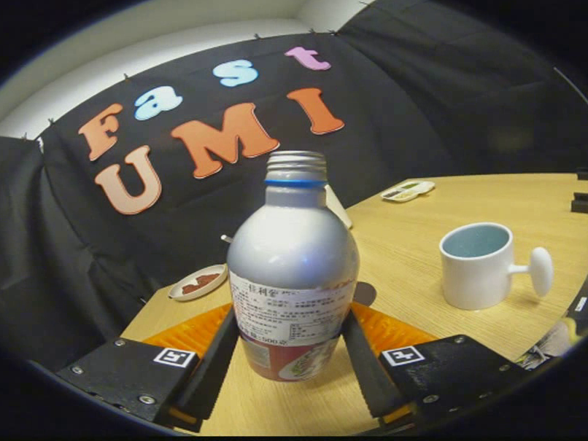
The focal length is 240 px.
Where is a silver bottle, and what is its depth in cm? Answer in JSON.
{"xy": [292, 265], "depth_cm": 8.9}
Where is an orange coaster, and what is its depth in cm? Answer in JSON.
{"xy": [190, 330], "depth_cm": 10.1}
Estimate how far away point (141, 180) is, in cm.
69.4
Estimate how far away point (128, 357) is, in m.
0.06
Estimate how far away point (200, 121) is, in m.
0.68
